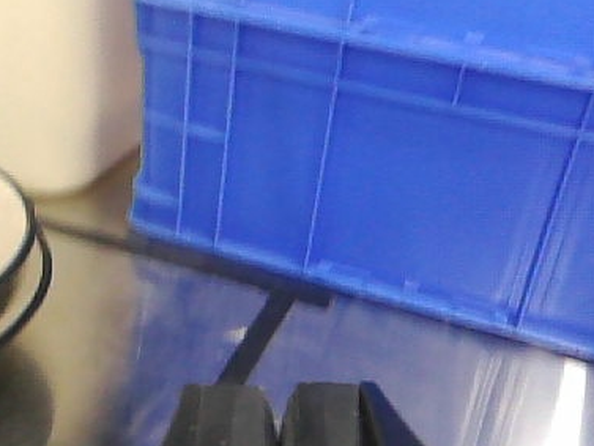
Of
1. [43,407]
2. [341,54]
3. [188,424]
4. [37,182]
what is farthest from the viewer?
[37,182]

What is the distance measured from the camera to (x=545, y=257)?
477mm

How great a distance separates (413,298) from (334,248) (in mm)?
61

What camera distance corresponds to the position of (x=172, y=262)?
1.719 ft

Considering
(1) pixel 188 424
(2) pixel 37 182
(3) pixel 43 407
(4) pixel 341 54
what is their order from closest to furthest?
(1) pixel 188 424 < (3) pixel 43 407 < (4) pixel 341 54 < (2) pixel 37 182

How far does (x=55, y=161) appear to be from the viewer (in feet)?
1.891

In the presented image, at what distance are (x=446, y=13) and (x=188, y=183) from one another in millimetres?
203

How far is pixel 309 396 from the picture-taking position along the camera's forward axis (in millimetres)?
110

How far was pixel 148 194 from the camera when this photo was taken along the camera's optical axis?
1.772 ft

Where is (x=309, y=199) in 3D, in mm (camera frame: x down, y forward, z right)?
(-15, 507, 8)

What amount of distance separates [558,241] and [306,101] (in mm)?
173

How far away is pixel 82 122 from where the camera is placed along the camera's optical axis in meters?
0.574

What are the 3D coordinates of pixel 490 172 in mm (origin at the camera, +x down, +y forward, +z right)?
(-30, 465, 114)

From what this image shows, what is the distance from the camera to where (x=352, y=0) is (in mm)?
448

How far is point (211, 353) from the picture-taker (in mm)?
444

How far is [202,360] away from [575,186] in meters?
0.235

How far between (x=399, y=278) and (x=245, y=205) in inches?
4.46

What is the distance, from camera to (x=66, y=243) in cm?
53.2

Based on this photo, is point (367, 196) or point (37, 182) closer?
point (367, 196)

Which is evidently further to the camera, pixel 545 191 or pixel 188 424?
pixel 545 191

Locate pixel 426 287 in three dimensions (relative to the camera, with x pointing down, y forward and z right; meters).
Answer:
(0.042, 0.509, 0.084)

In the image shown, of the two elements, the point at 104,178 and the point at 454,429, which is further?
the point at 104,178
